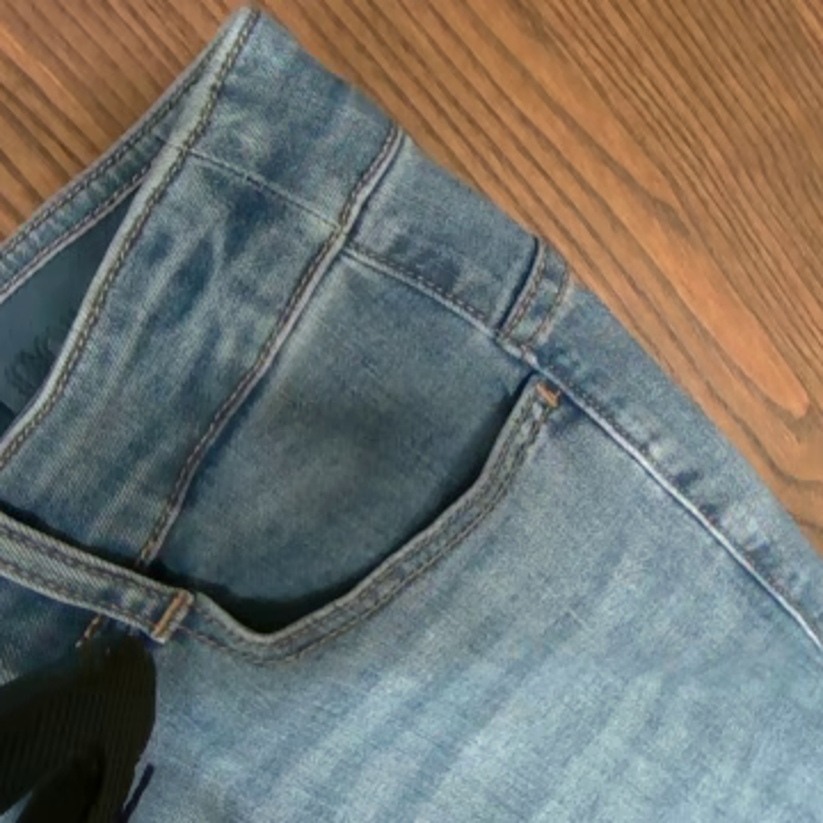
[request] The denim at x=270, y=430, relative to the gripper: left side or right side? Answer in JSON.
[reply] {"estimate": "left"}
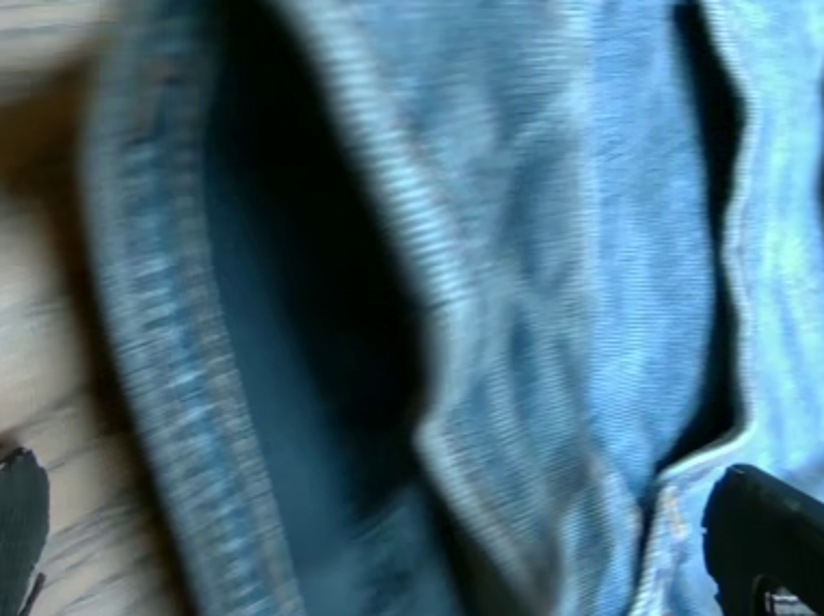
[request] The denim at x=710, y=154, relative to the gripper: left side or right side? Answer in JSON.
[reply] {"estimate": "right"}
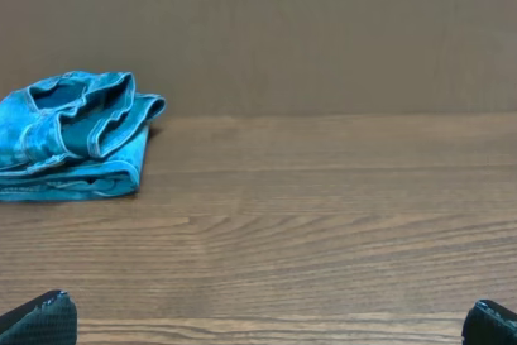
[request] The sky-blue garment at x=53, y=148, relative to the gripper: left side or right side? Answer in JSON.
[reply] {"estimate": "left"}
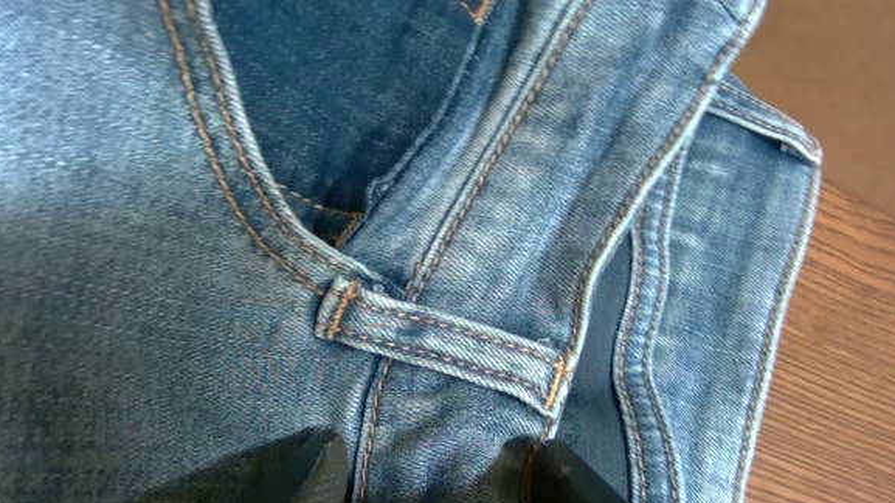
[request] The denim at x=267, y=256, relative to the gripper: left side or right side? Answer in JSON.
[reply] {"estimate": "left"}
